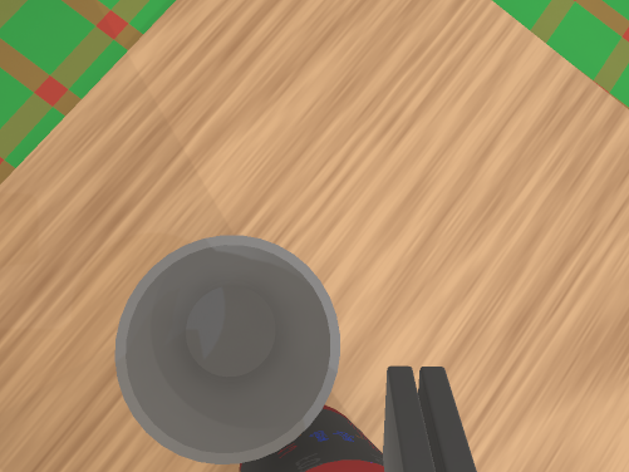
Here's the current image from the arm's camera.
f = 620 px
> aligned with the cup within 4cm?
No.
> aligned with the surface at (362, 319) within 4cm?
No.
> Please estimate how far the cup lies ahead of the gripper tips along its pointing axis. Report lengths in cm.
16.4cm.
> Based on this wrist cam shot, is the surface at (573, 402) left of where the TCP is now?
No.
